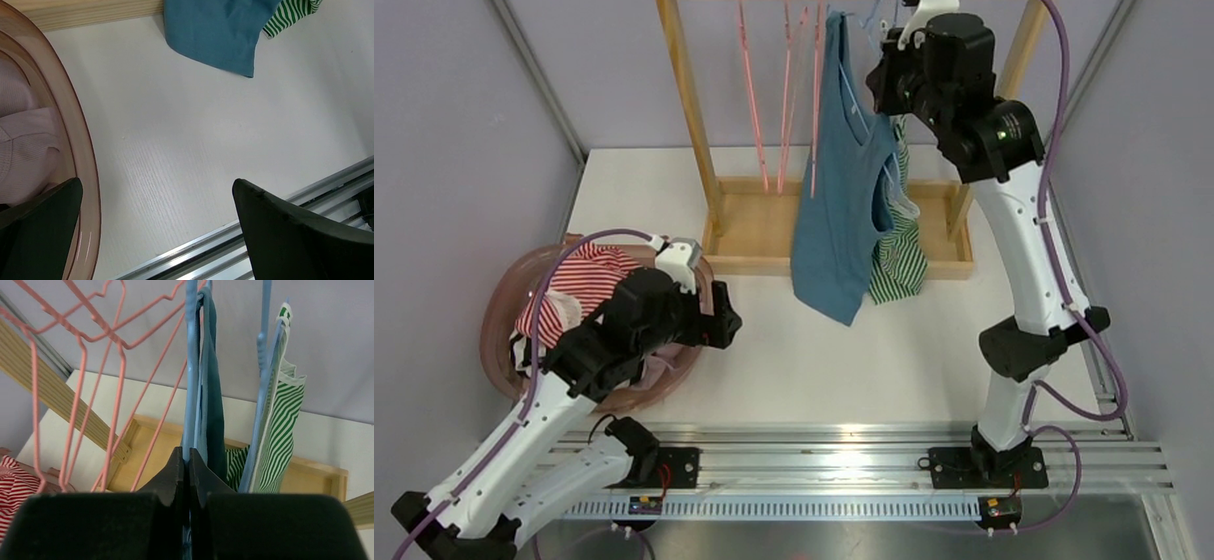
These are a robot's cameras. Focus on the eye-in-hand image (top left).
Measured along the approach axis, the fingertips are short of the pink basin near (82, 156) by 0.06 m.
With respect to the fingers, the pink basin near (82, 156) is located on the left.
